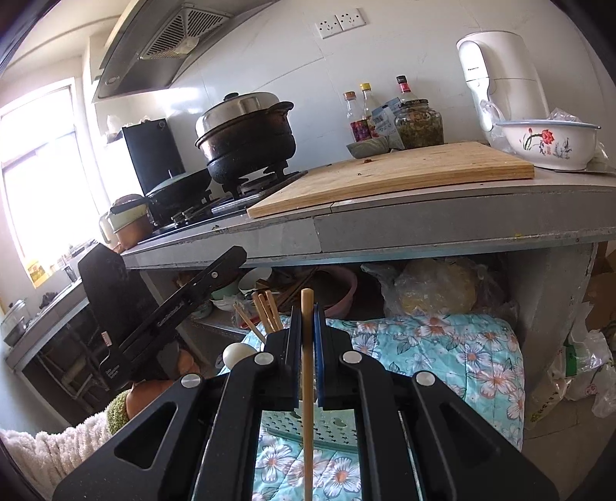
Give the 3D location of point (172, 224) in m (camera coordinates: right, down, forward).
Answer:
(-0.518, -0.119, 0.813)

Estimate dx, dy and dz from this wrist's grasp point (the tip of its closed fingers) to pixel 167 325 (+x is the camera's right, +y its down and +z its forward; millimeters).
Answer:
(-107, 18, 25)

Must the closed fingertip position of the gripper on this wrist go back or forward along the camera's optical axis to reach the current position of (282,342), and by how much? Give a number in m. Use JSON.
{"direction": "back", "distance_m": 0.039}

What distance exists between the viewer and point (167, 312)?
150 millimetres

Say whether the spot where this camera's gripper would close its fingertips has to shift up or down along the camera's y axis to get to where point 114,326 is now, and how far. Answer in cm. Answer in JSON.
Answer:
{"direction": "down", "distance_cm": 2.0}

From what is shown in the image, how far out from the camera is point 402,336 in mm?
410

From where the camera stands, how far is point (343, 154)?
809mm

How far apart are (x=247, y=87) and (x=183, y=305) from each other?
1009mm

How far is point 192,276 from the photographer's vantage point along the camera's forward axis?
1.113 metres

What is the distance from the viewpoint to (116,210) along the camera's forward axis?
638 millimetres

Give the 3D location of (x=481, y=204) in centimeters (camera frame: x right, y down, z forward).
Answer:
(20.7, -5.9, 21.8)

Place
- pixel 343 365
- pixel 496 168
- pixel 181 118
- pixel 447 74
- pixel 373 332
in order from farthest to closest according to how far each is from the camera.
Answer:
pixel 181 118
pixel 447 74
pixel 373 332
pixel 496 168
pixel 343 365

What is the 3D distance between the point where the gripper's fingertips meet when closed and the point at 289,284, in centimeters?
66.9

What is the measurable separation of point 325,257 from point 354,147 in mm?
365

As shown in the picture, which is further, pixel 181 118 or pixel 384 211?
pixel 181 118

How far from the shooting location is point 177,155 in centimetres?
115.7

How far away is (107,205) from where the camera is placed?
1.305 m

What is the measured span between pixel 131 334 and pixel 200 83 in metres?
1.251

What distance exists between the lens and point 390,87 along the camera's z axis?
1.980 feet

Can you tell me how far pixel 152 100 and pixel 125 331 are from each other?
5.320 ft

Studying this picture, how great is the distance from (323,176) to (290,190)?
0.305ft

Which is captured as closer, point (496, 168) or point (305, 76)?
point (496, 168)

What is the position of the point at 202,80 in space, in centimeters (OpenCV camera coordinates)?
(-51.4, -86.8, 86.3)

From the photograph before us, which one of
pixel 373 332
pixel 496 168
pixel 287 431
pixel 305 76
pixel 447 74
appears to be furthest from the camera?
pixel 305 76

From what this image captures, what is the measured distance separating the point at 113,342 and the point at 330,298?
617 mm

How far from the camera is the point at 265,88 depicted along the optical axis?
0.787 m

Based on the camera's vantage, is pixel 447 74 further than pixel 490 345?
Yes
